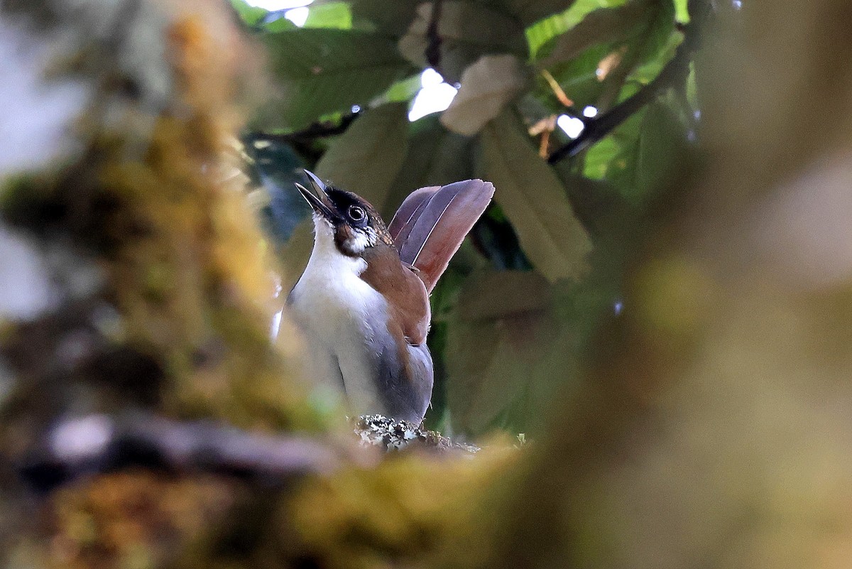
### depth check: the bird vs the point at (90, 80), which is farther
The bird

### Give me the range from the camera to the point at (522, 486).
25.9 centimeters

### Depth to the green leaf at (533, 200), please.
52.3 centimeters

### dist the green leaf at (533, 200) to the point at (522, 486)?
27.9 centimeters

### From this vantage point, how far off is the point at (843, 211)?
25.4 centimeters

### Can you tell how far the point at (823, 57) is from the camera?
25.7 centimeters

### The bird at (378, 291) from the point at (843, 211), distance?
28.3 centimeters

